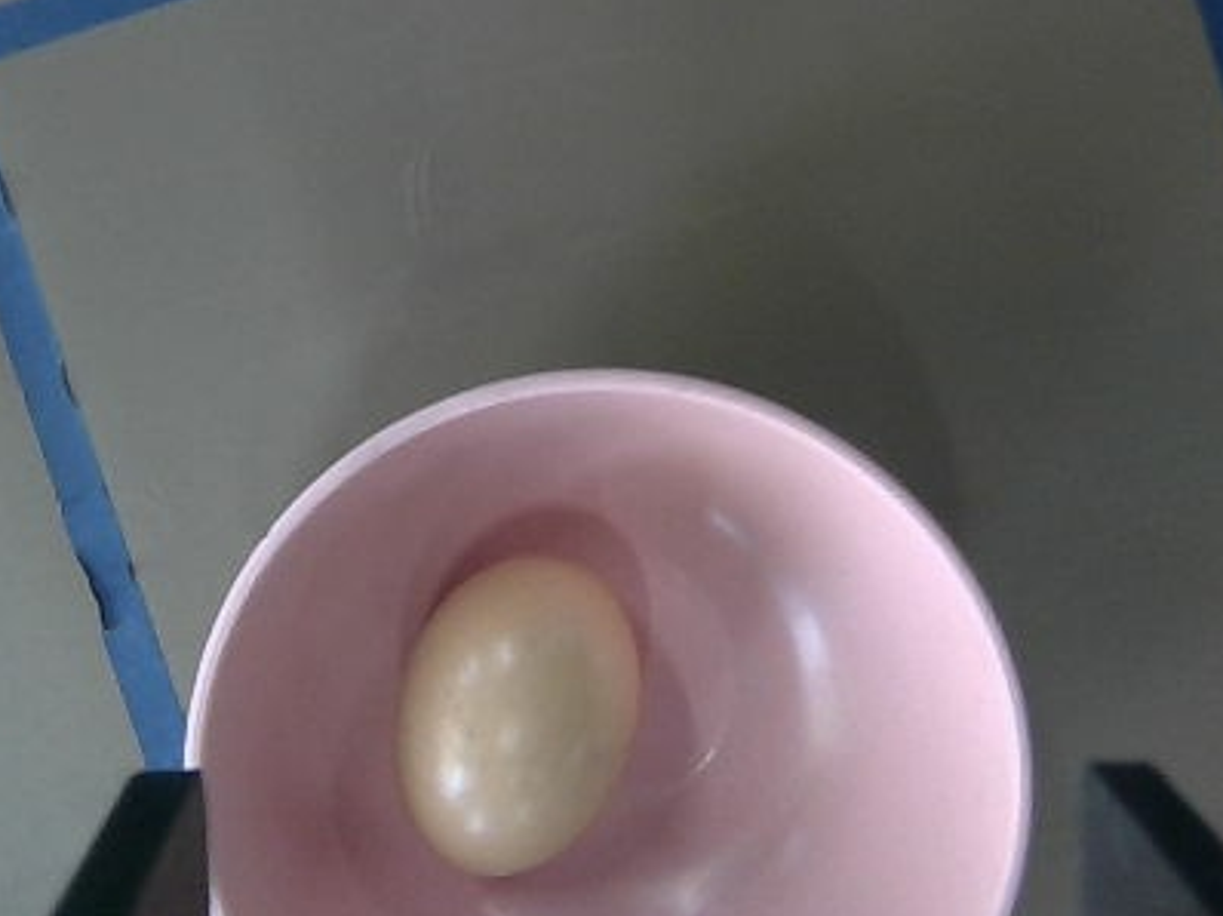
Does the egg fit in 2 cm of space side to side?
no
